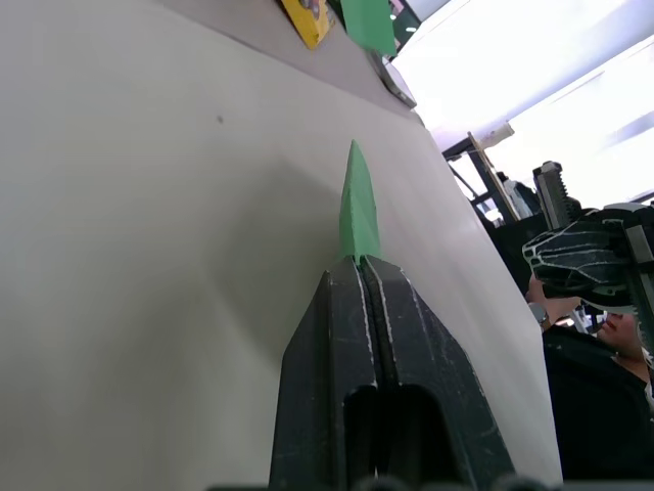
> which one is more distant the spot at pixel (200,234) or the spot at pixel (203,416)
The spot at pixel (200,234).
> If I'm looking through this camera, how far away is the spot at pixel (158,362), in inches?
3.5 in.
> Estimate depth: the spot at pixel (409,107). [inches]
24.7 in.
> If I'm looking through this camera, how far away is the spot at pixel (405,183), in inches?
13.4 in.
